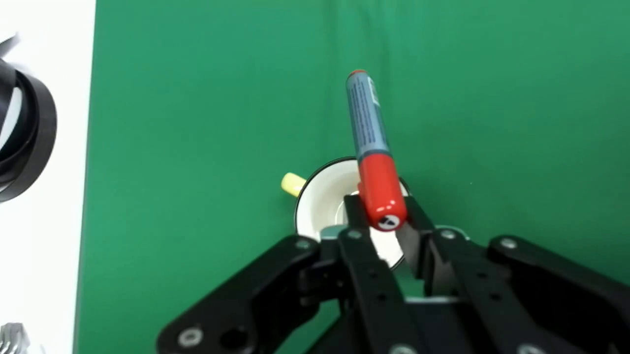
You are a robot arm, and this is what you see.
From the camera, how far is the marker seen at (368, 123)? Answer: 18.6 cm.
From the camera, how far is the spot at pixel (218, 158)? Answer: 43.0 cm.
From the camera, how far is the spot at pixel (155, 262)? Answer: 43.5 cm.
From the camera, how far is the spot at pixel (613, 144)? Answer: 31.6 cm.
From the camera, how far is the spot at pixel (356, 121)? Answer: 19.4 cm.
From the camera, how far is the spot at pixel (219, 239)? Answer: 41.6 cm.
